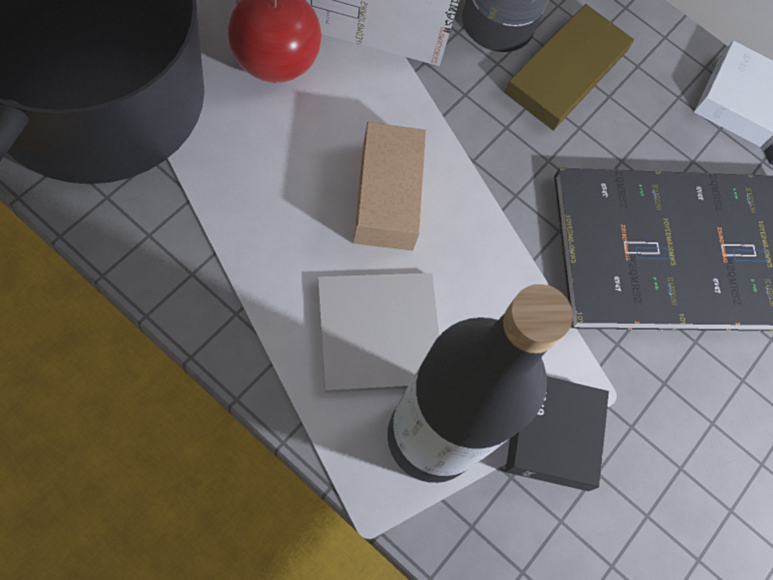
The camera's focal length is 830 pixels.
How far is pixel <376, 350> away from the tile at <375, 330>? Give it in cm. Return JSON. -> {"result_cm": 1.8}
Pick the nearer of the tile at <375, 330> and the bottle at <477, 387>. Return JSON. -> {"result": "bottle"}
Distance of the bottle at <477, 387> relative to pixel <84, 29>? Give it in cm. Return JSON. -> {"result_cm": 54.1}
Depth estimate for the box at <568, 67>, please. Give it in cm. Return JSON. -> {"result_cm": 80.4}
